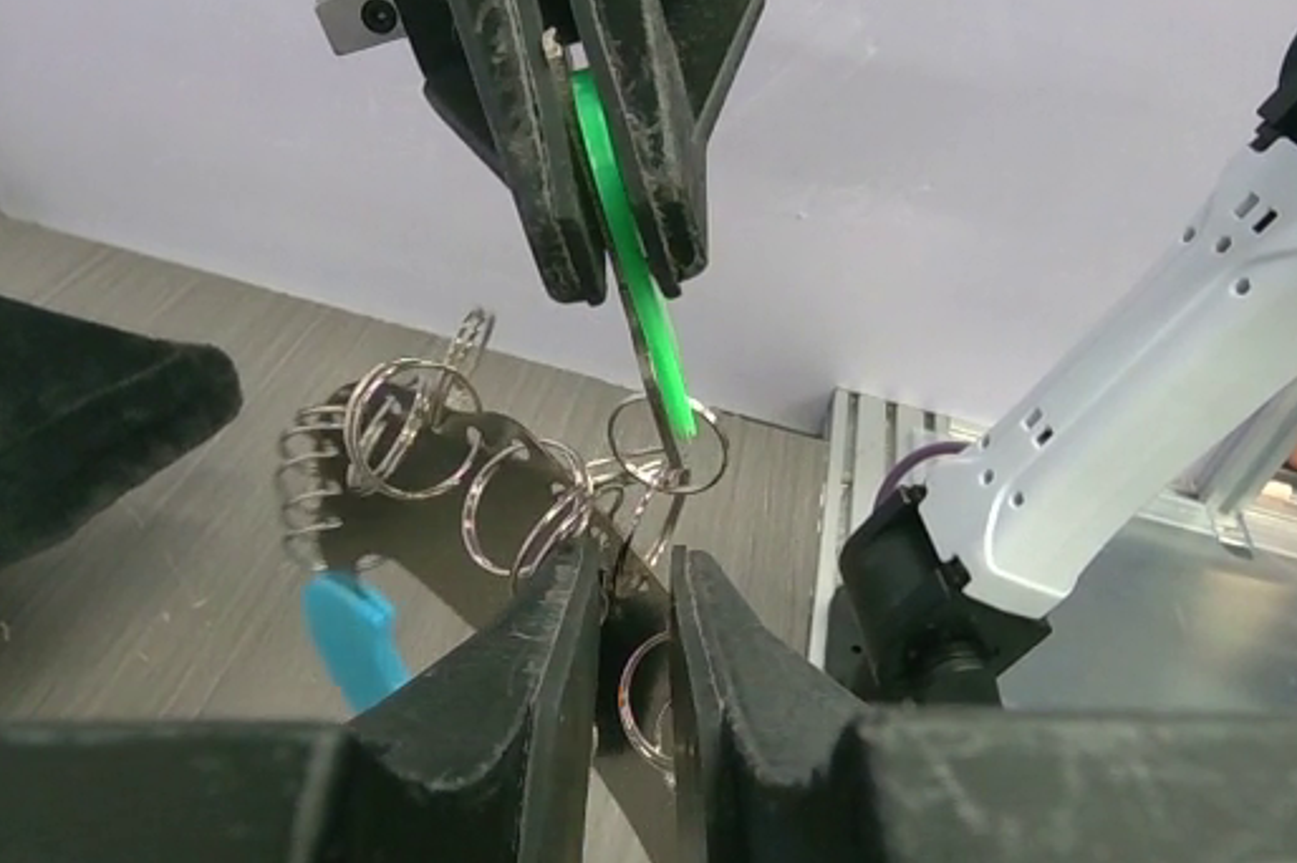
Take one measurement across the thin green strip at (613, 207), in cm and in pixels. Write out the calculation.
Physical size ~ 4.3 cm
Edge pixels: (572, 79), (688, 436)
Size in the image = sqrt((688 - 572)**2 + (436 - 79)**2) = 375 px
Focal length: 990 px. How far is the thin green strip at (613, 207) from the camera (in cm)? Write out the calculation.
Distance = focal length * physical size / size in the image = 990 * 4.3 / 375 = 11.4 cm
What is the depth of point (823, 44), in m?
0.617
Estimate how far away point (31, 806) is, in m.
0.033
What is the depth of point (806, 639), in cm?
57.1
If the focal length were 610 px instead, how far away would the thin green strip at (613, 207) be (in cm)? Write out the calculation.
Distance = focal length * physical size / size in the image = 610 * 4.3 / 375 = 7.0 cm
